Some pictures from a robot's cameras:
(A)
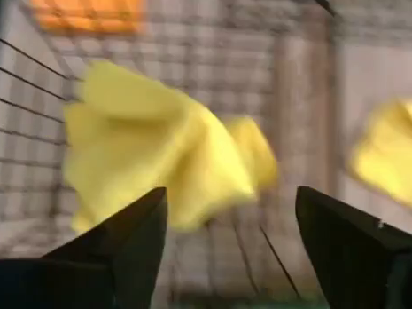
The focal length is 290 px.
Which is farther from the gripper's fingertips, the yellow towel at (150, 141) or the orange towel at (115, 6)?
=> orange towel
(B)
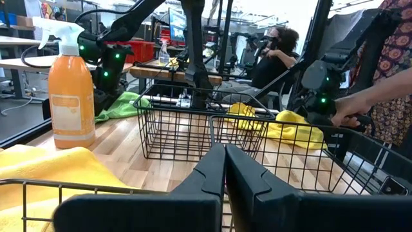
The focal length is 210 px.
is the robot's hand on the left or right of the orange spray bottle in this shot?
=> right
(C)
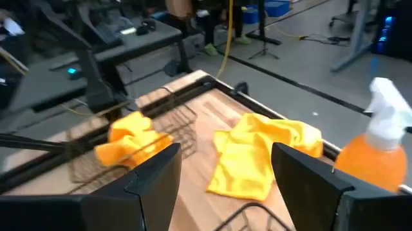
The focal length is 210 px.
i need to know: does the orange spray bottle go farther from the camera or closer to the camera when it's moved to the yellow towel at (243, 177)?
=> farther
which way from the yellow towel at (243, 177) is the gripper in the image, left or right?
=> left
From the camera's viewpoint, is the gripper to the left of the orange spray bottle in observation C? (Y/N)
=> Y.
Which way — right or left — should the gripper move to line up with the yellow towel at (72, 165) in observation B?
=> left
